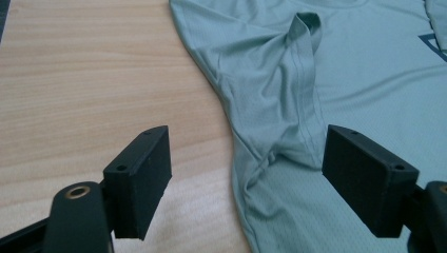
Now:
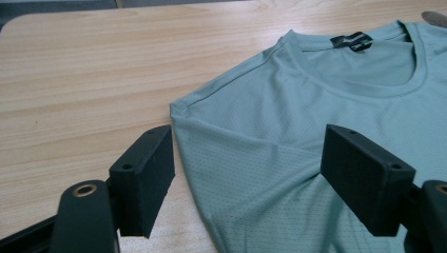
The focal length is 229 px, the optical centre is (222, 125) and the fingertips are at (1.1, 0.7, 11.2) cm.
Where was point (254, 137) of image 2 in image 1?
[230, 17]
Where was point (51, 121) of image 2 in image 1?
out of view
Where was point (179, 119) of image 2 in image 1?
out of view
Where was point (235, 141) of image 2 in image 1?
[216, 17]
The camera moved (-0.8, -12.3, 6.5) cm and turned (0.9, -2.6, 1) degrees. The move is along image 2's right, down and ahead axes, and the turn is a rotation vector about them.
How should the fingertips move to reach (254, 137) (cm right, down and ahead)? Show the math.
Same point in image 1: (230, 17)
Lens distortion: small
With the camera's turn undone = (230, 17) rotated by (-0.9, 2.6, -1) degrees = (238, 21)
Disparity in y = 21 - 137 = -116 px
Pixels from centre = 21 - 125 = -104 px
Depth = (focal length · move down - pixels from centre · move ahead) / disparity = (229 · (-12.3) - (-104) · 6.5) / (-116) = (-2816.7 - (-676)) / (-116) = -2140.7 / (-116) = 18.5 cm
Right of the camera = (x - centre x) · depth / focal length = (254 - 222) · 18.5 / 229 = 2.6 cm
Down from the camera = (y - centre y) · depth / focal length = (137 - 125) · 18.5 / 229 = 1.0 cm
From the fingertips = (right, down, depth) - fingertips = (2.6, 1.0, 18.5) - (1.1, 0.7, 11.2) = (1.5, 0.3, 7.3) cm
Is that point where the fingertips would close? no
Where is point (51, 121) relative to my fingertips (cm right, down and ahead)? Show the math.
Same point in image 1: out of view, so can't triangulate
Depth ≈ 17.5 cm
Right of the camera ≈ -13.3 cm
Down from the camera ≈ -0.3 cm
From the fingertips = (right, down, depth) - fingertips = (-13.3, -0.3, 17.5) - (1.1, 0.7, 11.2) = (-14.4, -1.0, 6.3) cm
Is that point where the fingertips would close? no
